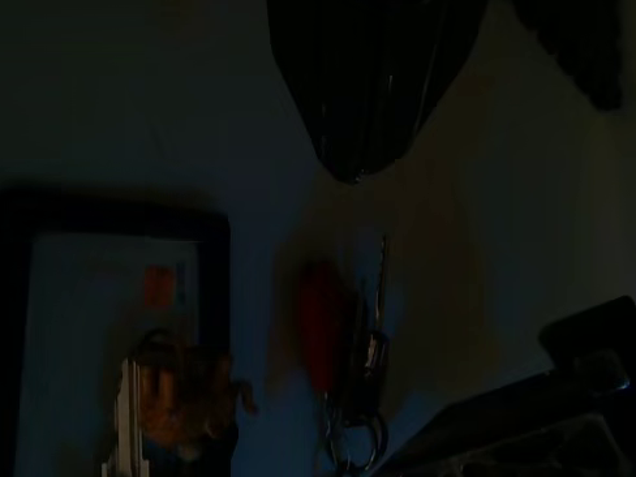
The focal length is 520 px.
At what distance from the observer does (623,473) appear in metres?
0.132

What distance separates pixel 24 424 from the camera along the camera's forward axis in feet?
0.437

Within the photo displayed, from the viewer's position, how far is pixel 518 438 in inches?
5.38

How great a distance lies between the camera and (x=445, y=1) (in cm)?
6.9

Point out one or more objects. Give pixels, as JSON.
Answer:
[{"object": "keys", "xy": [346, 351]}]

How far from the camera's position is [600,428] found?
0.134 m

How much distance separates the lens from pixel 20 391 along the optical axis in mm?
134
